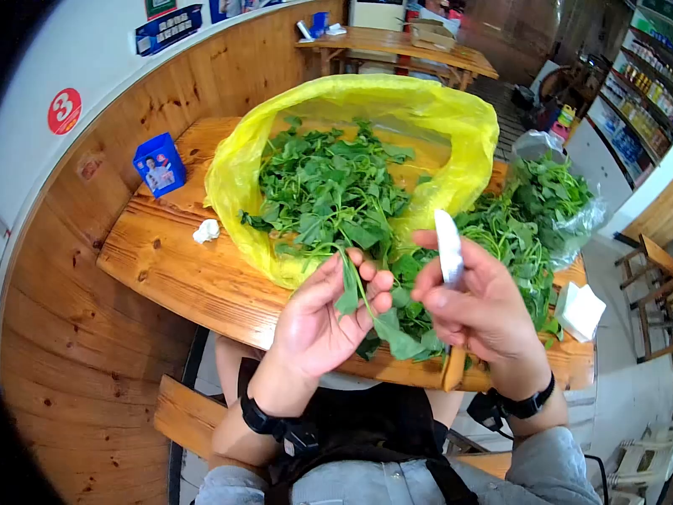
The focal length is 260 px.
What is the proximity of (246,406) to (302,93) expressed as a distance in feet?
1.655

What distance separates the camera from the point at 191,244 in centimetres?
46.4

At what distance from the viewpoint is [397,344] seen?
193 millimetres

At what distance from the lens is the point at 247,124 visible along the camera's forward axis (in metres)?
0.436

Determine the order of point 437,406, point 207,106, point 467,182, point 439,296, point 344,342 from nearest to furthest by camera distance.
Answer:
point 439,296 → point 344,342 → point 467,182 → point 437,406 → point 207,106

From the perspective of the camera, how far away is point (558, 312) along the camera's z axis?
34.7cm

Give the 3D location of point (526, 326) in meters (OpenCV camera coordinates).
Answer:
(0.161, 0.066, 0.172)

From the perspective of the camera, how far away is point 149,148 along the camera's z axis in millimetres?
435

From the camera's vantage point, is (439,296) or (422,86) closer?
(439,296)

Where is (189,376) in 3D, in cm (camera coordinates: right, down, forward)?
(-72.0, 57.9, 98.1)

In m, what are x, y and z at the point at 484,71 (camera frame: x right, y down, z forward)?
(0.769, -1.002, 0.977)

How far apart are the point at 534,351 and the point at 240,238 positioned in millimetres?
434

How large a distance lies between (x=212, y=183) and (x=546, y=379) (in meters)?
0.587

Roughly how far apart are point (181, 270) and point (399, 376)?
1.400 ft

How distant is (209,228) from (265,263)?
16.3 cm

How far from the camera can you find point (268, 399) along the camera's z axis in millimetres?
232

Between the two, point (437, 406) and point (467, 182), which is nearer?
point (467, 182)

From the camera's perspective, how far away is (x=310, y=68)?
1595 mm

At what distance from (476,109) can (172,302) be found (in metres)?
0.641

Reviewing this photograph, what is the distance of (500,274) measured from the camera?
184 mm

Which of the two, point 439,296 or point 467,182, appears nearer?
point 439,296

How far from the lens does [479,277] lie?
19.6 centimetres

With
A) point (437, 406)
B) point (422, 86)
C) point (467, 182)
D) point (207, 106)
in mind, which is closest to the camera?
point (467, 182)
